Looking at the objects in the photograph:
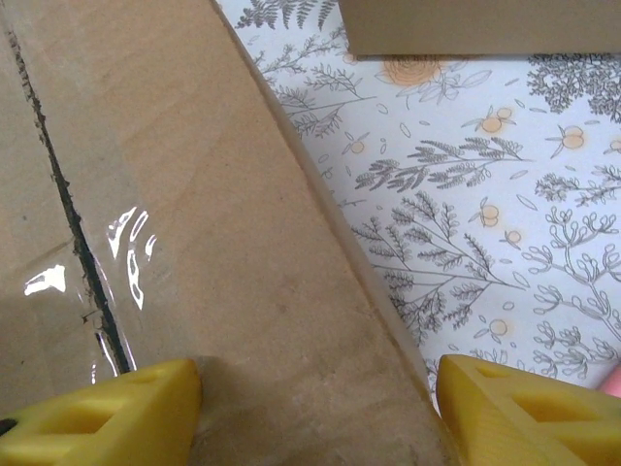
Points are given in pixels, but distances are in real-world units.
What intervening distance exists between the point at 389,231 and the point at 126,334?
18.5cm

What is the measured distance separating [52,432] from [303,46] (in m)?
0.312

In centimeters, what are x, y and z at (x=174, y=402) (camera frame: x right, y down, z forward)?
(-2.9, 3.6, 7.9)

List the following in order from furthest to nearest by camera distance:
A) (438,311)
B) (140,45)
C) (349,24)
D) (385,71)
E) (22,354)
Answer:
(385,71) → (349,24) → (438,311) → (140,45) → (22,354)

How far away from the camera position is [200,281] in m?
0.095

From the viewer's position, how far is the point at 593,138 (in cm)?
22.8

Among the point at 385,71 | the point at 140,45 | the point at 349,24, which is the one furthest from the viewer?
the point at 385,71

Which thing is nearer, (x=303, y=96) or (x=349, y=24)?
(x=349, y=24)

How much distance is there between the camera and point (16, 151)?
12.5cm

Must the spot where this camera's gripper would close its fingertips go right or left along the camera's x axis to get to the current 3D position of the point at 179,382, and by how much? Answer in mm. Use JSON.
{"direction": "left", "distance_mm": 30}

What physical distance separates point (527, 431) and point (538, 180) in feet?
0.691

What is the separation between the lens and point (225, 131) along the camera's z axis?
4.13 inches

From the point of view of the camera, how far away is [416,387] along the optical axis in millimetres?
77

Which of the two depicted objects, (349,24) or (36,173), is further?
(349,24)

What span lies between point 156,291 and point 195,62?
0.229 feet

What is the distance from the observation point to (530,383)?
7.4 cm

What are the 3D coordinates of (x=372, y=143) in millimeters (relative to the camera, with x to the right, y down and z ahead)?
(42, -64, 271)

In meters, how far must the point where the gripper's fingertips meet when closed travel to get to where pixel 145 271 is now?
0.053

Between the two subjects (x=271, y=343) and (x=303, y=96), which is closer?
(x=271, y=343)

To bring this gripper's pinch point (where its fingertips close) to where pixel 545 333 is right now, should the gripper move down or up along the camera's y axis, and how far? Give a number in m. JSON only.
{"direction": "down", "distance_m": 0.021}

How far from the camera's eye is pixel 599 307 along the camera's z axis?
0.206 meters

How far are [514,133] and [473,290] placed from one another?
0.106 m

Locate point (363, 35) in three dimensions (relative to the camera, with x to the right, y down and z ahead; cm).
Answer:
(3.5, -13.8, 26.3)

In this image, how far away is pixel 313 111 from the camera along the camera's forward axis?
0.957ft

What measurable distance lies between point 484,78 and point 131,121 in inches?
9.29

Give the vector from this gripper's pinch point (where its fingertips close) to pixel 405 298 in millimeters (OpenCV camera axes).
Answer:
(56, 6, 144)

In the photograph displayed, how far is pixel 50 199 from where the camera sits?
11.5 centimetres
